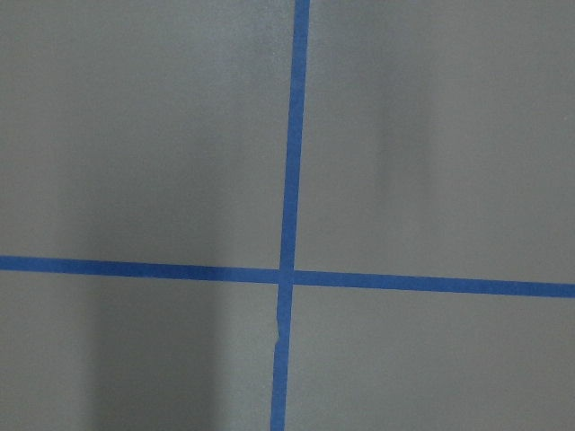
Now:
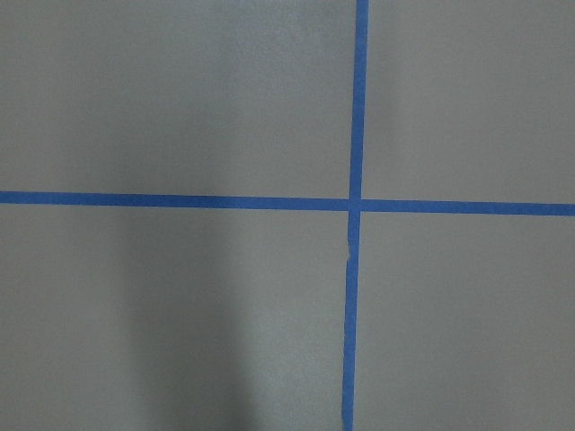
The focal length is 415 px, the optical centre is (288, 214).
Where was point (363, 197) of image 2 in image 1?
[296, 267]
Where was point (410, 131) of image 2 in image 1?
[353, 192]
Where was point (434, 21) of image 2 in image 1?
[385, 63]
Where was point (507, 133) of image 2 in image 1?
[469, 197]
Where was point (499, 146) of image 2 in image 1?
[460, 213]
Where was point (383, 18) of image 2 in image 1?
[325, 58]
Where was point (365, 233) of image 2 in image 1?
[297, 310]
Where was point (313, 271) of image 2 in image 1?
[233, 354]
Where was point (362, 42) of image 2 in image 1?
[299, 86]
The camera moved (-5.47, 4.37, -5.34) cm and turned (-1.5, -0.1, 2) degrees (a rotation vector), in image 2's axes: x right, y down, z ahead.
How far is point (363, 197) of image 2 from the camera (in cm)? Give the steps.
Match in image 1: (296, 267)
Lens distortion: small
Without the rotation = (296, 267) rotated by (1.5, 0.1, -2) degrees = (298, 256)
Disparity in x = 298 - 363 = -65 px
Pixels from centre = 298 - 288 = 10 px
Depth = (focal length × move right - pixels from centre × move ahead) / disparity = (415 × (-5.47) - 10 × (-5.34)) / (-65) = (-2270.05 - (-53.4)) / (-65) = -2216.65 / (-65) = 34.1 cm
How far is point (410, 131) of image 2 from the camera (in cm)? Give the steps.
Match in image 1: (353, 192)
Lens distortion: small
Without the rotation = (353, 192) rotated by (1.5, 0.1, -2) degrees = (353, 179)
Disparity in x = 353 - 410 = -57 px
Pixels from centre = 353 - 288 = 65 px
Depth = (focal length × move right - pixels from centre × move ahead) / disparity = (415 × (-5.47) - 65 × (-5.34)) / (-57) = (-2270.05 - (-347.1)) / (-57) = -1922.95 / (-57) = 33.7 cm
